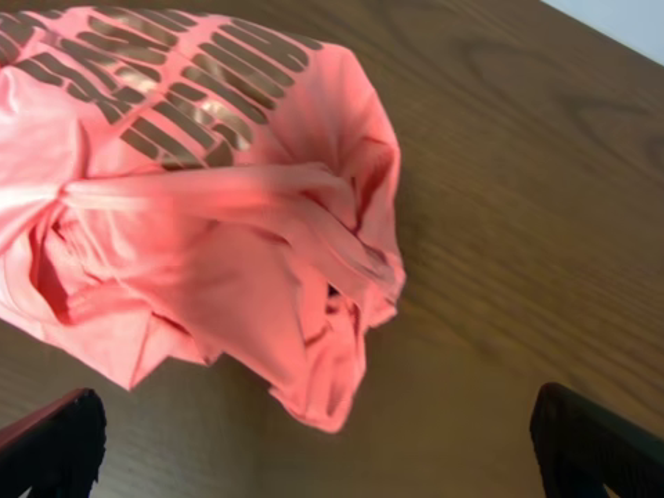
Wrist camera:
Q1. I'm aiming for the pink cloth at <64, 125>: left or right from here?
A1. Left.

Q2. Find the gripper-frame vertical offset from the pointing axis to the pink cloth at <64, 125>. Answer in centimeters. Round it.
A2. Up 3 cm.

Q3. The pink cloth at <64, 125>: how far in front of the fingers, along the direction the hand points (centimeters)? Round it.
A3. 17 cm.

